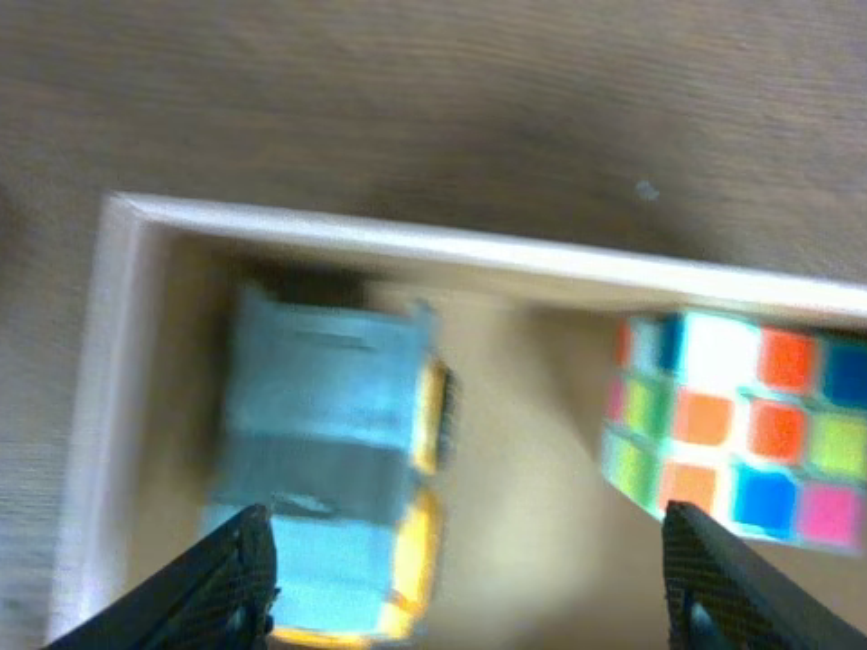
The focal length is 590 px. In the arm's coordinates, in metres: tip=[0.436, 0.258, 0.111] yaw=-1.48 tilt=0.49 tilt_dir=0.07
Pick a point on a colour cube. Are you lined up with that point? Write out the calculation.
Colour cube: at (743, 398)
Spot straight below the gripper: (449, 439)
Offset right in the picture ≈ 0.078 m
Offset up in the picture ≈ 0.019 m
Picture right, in the arm's axes = (cos(yaw), sin(yaw)) = (cos(-1.48), sin(-1.48)) = (0.091, -0.996)
Picture up, in the arm's axes = (-sin(yaw), cos(yaw)) = (0.996, 0.091)
Move = offset right × picture right + offset up × picture up = 0.078 × (0.091, -0.996) + 0.019 × (0.996, 0.091) = (0.026, -0.076) m
Target = tip + move = (0.436, 0.258) + (0.026, -0.076) = (0.462, 0.182) m
Length of the move = √(0.026² + (-0.076)²) = 0.080 m
Lined up (within 0.02 m)? 0.080 ≥ 0.02, so no
